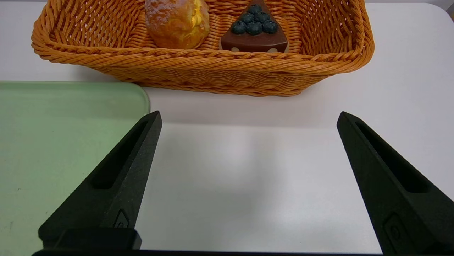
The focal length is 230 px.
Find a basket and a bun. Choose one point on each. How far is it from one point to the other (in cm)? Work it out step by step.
Basket: at (90, 33), depth: about 25.0 cm
Bun: at (177, 18), depth: about 24.5 cm
Offset across the image: about 9.7 cm
Depth offset = 25.0 - 24.5 = 0.5 cm
Total distance = sqrt(offset across the image^2 + depth offset^2) = sqrt(9.7^2 + 0.5^2) = 9.7 cm
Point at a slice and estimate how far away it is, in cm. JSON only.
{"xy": [254, 35], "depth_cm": 23.4}
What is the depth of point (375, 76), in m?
0.294
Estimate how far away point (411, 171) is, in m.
0.085
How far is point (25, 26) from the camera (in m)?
0.345
